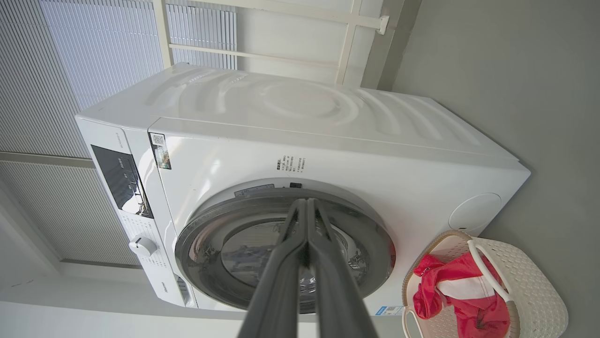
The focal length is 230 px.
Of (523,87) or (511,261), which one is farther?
(523,87)

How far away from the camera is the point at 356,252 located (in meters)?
0.485

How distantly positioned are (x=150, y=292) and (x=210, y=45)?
1853mm

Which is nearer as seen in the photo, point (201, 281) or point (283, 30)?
point (201, 281)

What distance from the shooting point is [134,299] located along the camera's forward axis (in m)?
1.715

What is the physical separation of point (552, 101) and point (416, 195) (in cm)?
29.6

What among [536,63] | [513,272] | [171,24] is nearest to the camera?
[513,272]

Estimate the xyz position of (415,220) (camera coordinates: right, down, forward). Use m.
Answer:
(0.241, 0.111, 0.476)

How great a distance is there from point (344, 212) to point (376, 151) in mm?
120

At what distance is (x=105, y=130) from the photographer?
36.8 centimetres

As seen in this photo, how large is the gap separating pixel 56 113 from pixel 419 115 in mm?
1844

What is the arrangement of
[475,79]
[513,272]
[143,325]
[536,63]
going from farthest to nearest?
[143,325]
[475,79]
[536,63]
[513,272]

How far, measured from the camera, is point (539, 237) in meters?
0.401

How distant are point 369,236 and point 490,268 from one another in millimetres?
206

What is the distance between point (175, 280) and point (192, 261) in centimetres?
19.7

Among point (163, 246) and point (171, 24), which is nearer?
point (163, 246)

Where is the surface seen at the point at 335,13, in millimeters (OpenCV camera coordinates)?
(156, -658, 972)

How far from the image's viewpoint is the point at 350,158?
15.39 inches

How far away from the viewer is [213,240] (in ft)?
1.545

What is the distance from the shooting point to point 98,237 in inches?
69.37

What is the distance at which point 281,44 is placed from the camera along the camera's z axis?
108.7 centimetres

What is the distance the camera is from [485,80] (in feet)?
1.806

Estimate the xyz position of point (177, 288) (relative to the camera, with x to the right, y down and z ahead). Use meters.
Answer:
(-0.340, 0.337, 0.629)
